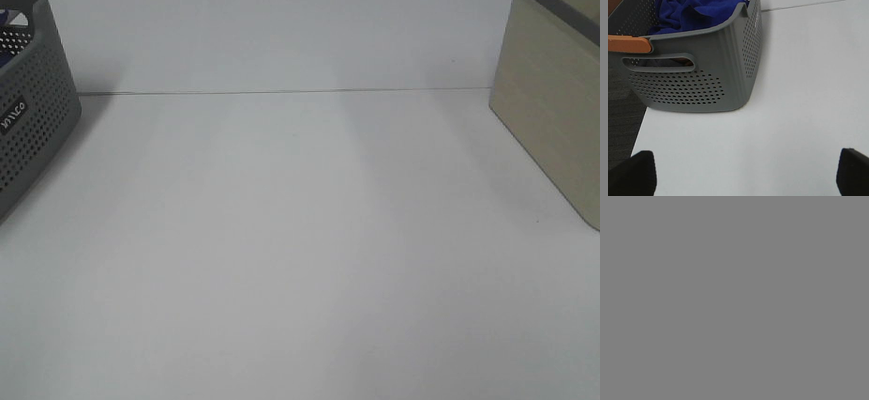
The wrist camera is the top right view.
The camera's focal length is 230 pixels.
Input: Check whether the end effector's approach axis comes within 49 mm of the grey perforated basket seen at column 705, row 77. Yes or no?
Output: No.
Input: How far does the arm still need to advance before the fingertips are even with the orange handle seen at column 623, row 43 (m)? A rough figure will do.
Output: 0.24 m.
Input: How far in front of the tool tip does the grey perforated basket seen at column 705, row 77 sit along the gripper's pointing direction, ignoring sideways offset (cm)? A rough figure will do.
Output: 28 cm.
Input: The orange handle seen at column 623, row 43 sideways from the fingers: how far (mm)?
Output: Left by 169 mm.
